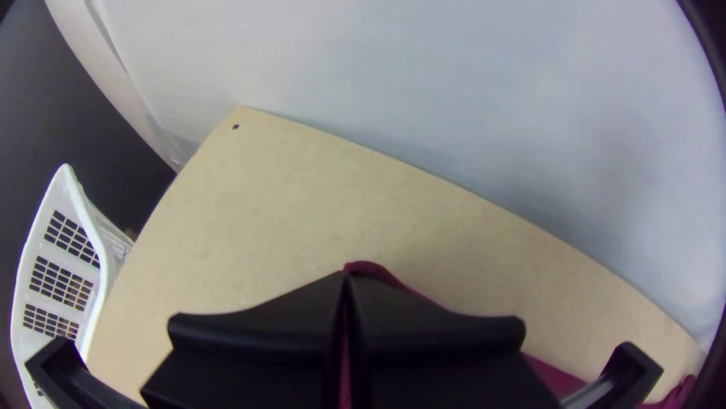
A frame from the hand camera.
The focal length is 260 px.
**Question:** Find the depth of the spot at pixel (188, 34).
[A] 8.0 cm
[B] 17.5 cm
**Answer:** B

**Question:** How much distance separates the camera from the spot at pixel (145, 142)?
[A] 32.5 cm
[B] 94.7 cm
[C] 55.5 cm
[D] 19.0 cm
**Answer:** B

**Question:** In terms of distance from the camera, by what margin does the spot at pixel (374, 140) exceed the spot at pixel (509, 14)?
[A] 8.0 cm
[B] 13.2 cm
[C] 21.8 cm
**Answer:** B

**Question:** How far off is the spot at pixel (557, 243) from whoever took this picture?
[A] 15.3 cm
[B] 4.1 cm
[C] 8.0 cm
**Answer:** A

